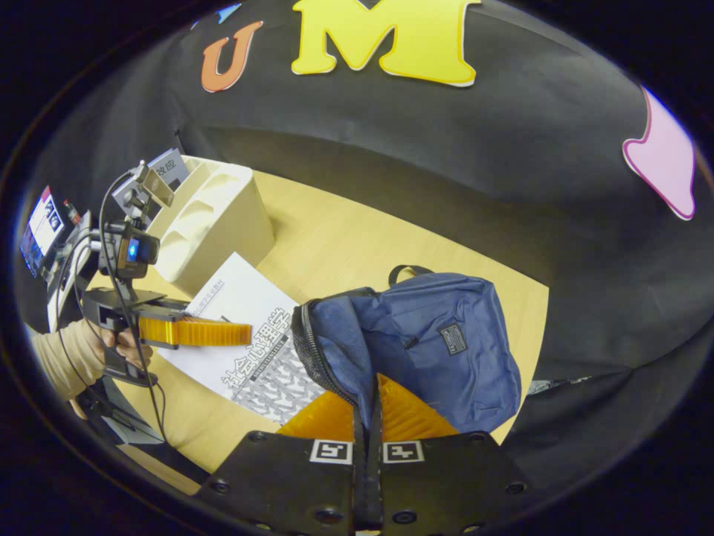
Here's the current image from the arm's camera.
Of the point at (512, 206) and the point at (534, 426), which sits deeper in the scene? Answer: The point at (534, 426).
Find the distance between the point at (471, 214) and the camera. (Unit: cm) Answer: 40 cm.
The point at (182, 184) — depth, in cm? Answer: 38 cm.
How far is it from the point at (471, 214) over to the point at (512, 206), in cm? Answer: 8 cm.
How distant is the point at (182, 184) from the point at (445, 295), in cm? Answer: 54 cm.
